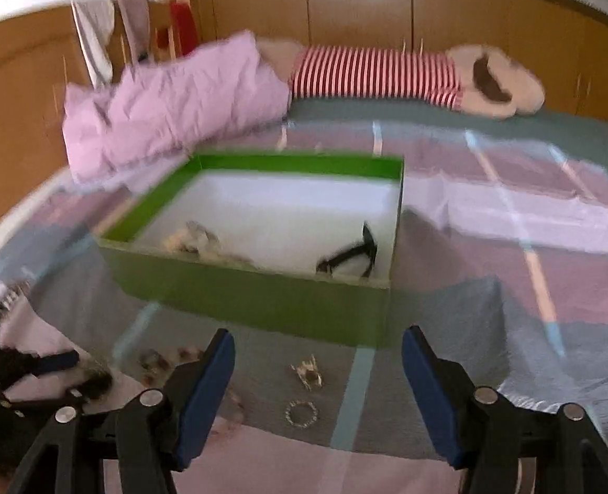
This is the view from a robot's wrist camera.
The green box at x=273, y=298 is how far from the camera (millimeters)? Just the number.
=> 228
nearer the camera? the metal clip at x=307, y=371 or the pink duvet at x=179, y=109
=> metal clip
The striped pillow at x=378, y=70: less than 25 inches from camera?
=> nope
